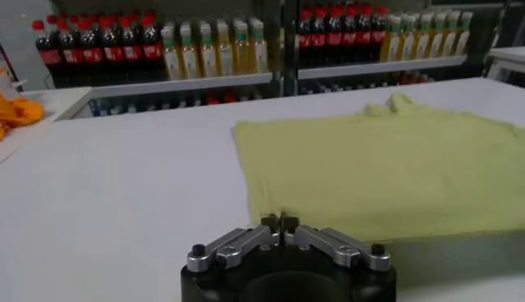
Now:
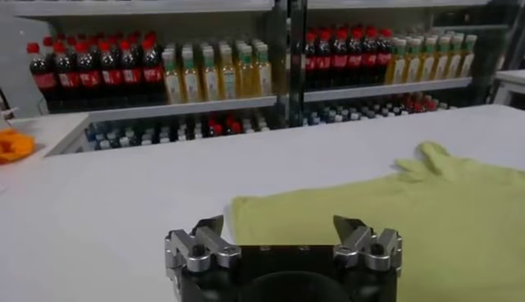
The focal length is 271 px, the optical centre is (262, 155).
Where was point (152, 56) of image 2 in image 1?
[152, 33]
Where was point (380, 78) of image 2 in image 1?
[374, 56]
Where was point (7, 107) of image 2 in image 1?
[16, 80]
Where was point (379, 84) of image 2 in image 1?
[373, 62]
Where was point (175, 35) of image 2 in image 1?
[174, 14]
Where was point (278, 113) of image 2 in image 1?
[274, 91]
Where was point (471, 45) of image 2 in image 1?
[467, 22]
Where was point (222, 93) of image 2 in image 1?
[220, 70]
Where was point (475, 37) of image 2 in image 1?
[471, 14]
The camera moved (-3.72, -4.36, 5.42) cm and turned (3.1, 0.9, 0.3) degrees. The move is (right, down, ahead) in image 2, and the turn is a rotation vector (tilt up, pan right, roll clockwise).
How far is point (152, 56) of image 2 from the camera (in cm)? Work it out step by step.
Same point in image 1: (152, 33)
Lens distortion: small
With the camera's turn undone = (152, 33) rotated by (-3.1, -0.9, -0.3) degrees = (149, 50)
Parallax in y = 50 - 56 = -6 px, too small to triangulate
Depth ≈ 97.5 cm
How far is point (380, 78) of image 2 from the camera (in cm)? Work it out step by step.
Same point in image 1: (374, 56)
Lens distortion: small
With the camera's turn undone = (374, 56) rotated by (-3.1, -0.9, -0.3) degrees = (367, 72)
Parallax in x = 367 - 380 = -13 px
Pixels from centre = 367 - 262 = 105 px
Depth = (focal length × move right - pixels from centre × move ahead) / parallax = (271 × (-3.72) - 105 × 5.42) / (-13) = (-1008.12 - 569.1) / (-13) = -1577.22 / (-13) = 121.3 cm
